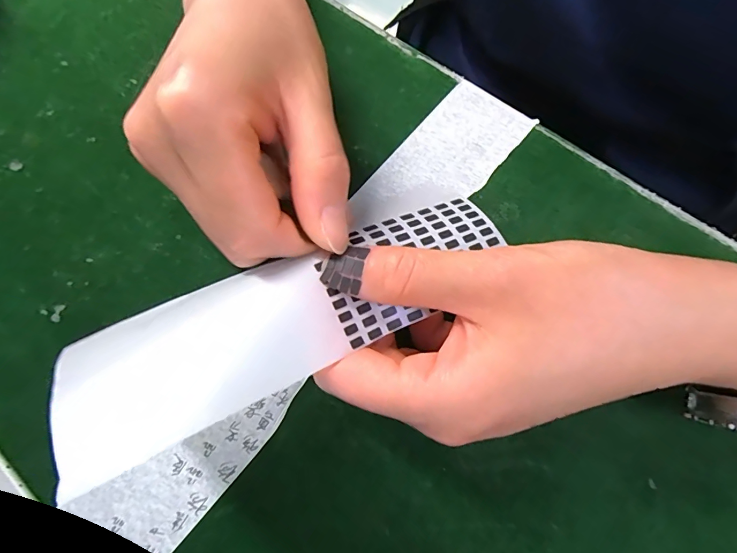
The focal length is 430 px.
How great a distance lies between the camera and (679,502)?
17.3 cm

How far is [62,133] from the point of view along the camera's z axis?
249 millimetres

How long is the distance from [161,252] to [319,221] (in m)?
0.121

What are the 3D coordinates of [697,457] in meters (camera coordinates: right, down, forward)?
(0.136, 0.075, 0.176)

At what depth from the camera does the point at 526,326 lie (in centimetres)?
12.0

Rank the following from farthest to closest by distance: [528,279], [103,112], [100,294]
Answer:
[103,112], [100,294], [528,279]

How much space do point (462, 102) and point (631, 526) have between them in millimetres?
220

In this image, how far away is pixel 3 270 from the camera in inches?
8.63

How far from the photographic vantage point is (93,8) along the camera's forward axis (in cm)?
28.0

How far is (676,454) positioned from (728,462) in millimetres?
21

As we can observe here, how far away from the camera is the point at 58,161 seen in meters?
0.242

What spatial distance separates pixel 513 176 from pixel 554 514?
0.160 meters

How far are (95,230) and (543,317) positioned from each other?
8.85 inches

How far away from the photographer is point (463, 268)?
12.8cm

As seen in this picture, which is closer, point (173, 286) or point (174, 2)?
point (173, 286)

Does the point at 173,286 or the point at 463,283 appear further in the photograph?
the point at 173,286

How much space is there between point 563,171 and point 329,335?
16.2cm

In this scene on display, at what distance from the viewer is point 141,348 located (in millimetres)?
140

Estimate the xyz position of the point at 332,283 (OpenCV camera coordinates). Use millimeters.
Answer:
(-12, 2, 146)

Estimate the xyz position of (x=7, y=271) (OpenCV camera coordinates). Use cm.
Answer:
(-18.6, -0.3, 21.9)

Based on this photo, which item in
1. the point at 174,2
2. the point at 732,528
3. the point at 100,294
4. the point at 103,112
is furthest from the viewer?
the point at 174,2

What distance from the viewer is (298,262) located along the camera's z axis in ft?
0.496
